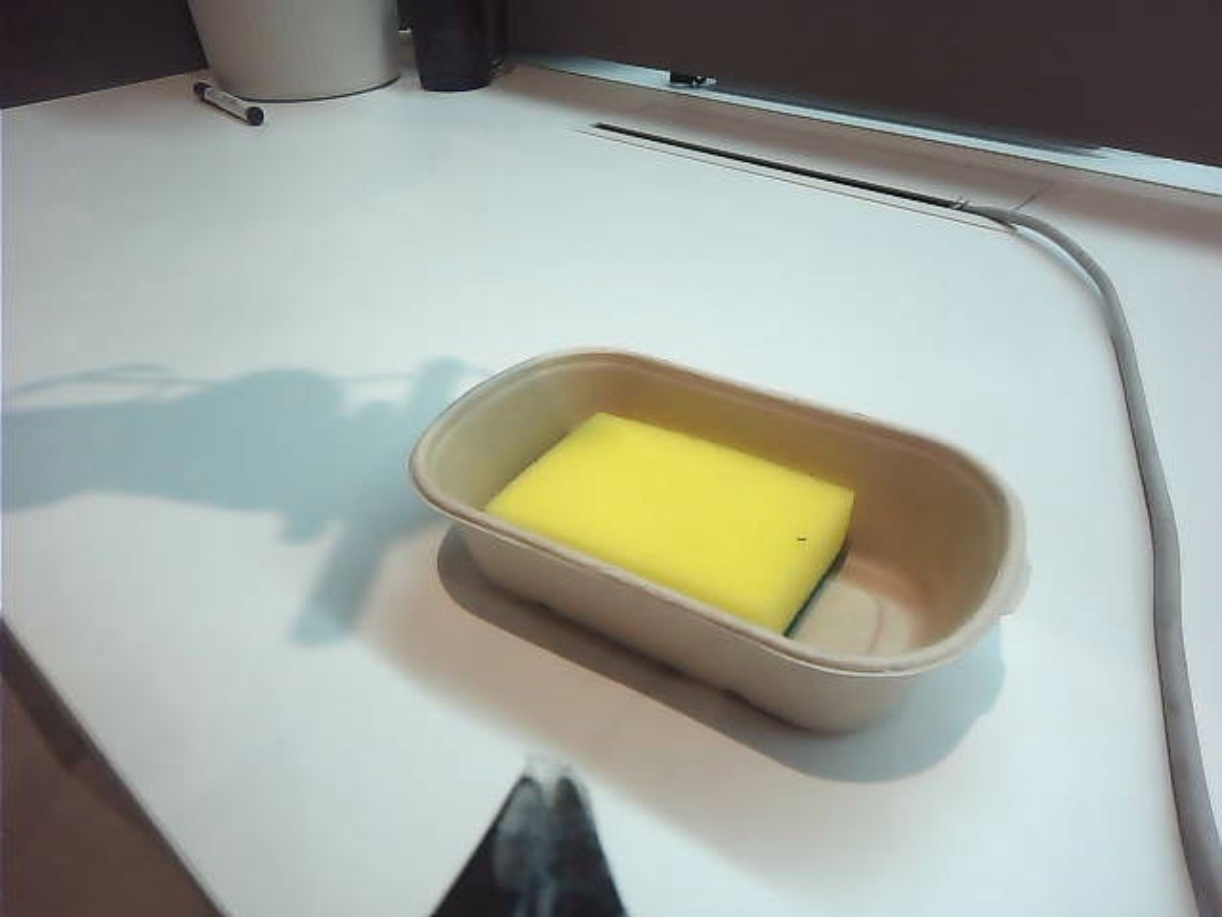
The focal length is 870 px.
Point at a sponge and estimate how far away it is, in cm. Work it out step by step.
Location: (736, 530)
Edges: (546, 452), (827, 566)
Span in pixels = √((827 − 546)² + (566 − 452)²) = 303 px
Actual span ≈ 10.2 cm
Depth = focal length × actual span ÷ span in pixels = 870 × 10.2 ÷ 303 = 29.3 cm
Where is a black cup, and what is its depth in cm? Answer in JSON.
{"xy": [455, 33], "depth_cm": 85.0}
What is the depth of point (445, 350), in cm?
43.7
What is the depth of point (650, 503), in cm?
27.9
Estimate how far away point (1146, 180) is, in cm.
59.7
